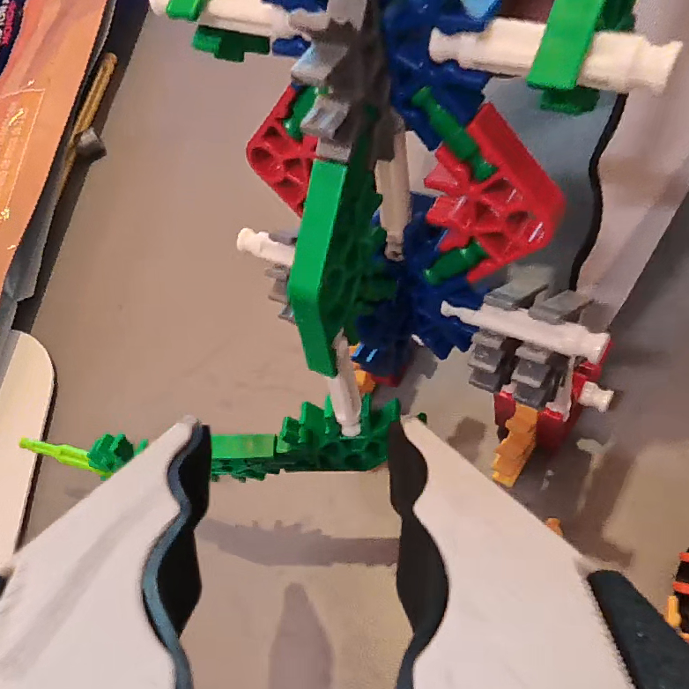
**Question:** In three-dimensional space, how far apart are pixel (562, 530) and pixel (685, 632)? Use millimeters. Return JSON.
**Answer:** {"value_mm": 39}

**Question:** Estimate how far from the lens pixel (685, 632) is. Use millimeters. Return JSON.
**Answer:** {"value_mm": 164}

**Question:** Can you see whether pixel (562, 530) or pixel (88, 562) is farther from the camera? Return JSON.
**Answer:** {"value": "pixel (562, 530)"}

**Question:** What's the straight distance from pixel (130, 590) over to pixel (438, 422)? Use millimeters. Return JSON.
**Answer:** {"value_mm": 143}

**Question:** From the camera's point of view, which is nearer: pixel (107, 203) or pixel (130, 590)? Return JSON.
**Answer:** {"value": "pixel (130, 590)"}

**Question:** Say whether pixel (674, 654) is located less than 30 millimetres from the camera that shot this. Return JSON.
**Answer:** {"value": false}

**Question:** Say the depth of pixel (438, 422). Use millimeters. Return JSON.
**Answer:** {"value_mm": 215}

